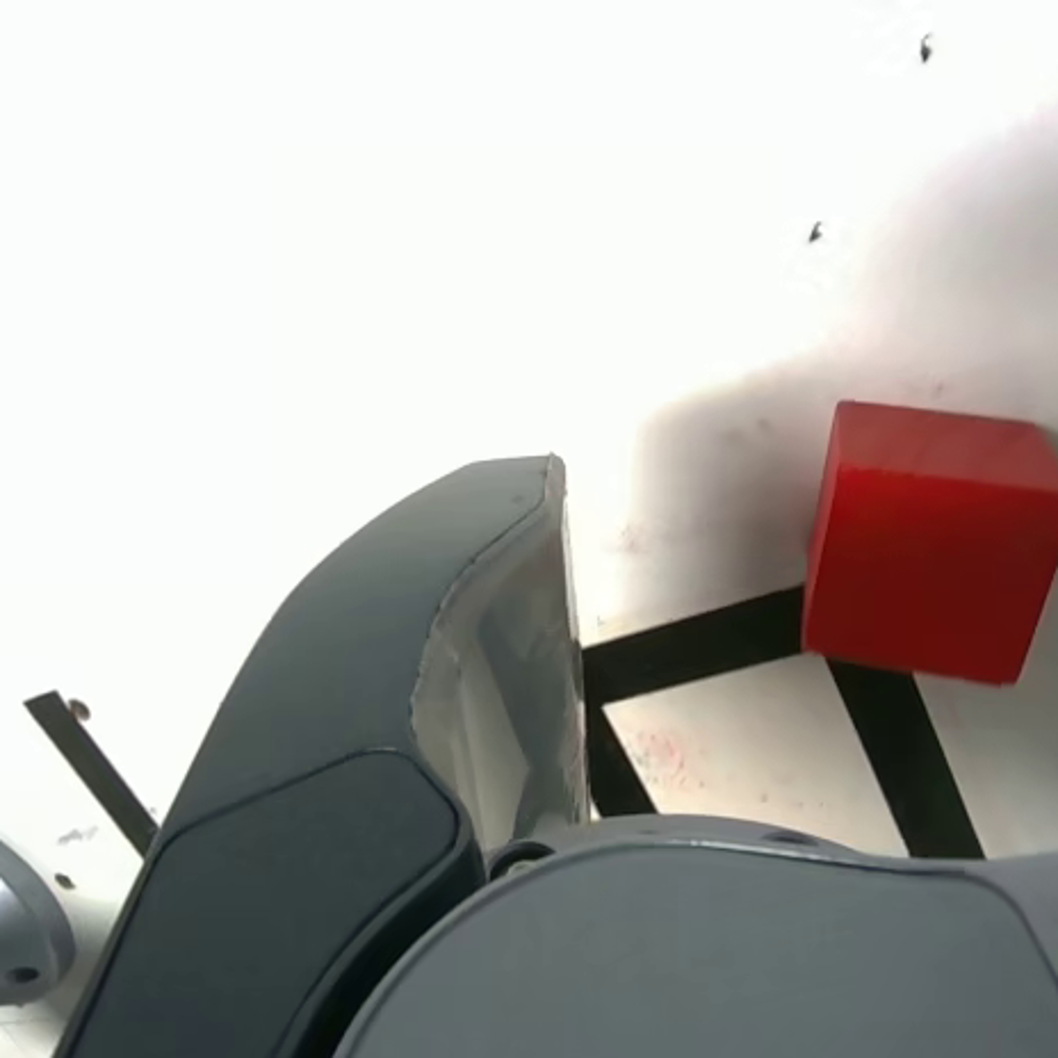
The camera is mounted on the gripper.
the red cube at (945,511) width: 0.041 m
